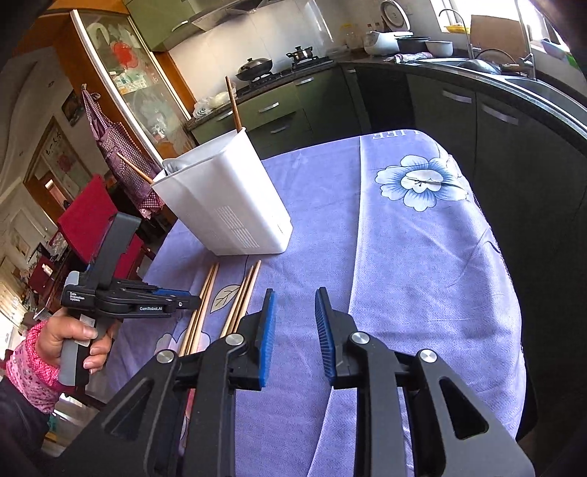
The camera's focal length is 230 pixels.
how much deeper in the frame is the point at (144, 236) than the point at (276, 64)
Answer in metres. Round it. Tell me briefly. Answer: Roughly 0.61 m.
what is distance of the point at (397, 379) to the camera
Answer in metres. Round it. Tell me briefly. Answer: 0.06 m, roughly.
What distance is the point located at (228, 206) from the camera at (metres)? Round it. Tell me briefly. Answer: That's 0.24 m.
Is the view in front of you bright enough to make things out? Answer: Yes, the scene is well lit and mostly clear.
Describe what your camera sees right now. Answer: In a kitchen, a table with a blue-purple floral cloth holds a white container and several thin wooden sticks, while a hand at the left holds a black gripping device and two black jaws reach in from the bottom.
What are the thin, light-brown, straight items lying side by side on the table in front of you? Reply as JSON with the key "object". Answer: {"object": "thin wooden sticks, possibly chopsticks"}
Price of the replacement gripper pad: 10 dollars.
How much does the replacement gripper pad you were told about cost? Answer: It costs 10 dollars.
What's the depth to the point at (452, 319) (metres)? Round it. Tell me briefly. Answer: Somewhere near 0.16 m.
